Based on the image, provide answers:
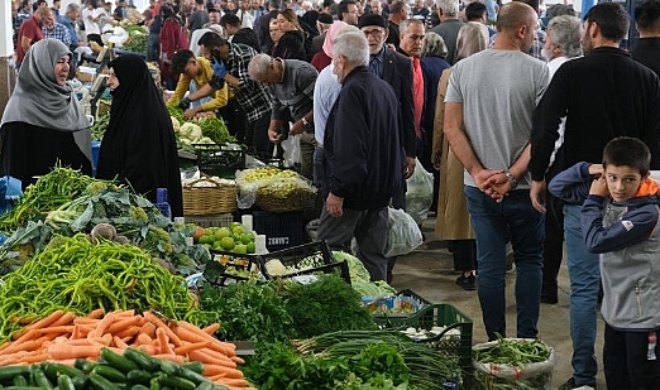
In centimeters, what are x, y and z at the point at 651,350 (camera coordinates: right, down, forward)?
(143, 69, 497)

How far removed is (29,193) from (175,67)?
509cm

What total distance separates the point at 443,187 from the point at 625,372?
9.08 feet

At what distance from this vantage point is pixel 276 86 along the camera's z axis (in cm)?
880

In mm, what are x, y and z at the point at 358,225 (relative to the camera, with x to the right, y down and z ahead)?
(168, 179, 6596)

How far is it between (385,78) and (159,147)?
1833mm

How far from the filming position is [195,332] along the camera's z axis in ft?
12.9

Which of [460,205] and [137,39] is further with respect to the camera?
[137,39]

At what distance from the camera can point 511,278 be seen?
8.36 metres

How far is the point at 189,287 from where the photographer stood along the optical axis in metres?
4.85

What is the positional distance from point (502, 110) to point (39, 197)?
7.95 feet

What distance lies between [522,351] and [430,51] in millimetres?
4069

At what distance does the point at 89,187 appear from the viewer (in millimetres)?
5690

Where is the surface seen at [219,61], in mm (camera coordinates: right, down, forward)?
(-1025, -1241, 10344)

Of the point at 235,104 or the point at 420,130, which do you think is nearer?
the point at 420,130

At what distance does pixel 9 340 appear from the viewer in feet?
13.0

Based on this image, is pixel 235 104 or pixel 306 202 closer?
pixel 306 202

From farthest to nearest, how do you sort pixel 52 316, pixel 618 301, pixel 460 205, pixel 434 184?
1. pixel 434 184
2. pixel 460 205
3. pixel 618 301
4. pixel 52 316

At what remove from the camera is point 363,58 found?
6404mm

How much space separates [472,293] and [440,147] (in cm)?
107

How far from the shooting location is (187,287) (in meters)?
4.65

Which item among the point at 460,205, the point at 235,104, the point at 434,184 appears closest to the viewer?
the point at 460,205

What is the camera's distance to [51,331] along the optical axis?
3858mm
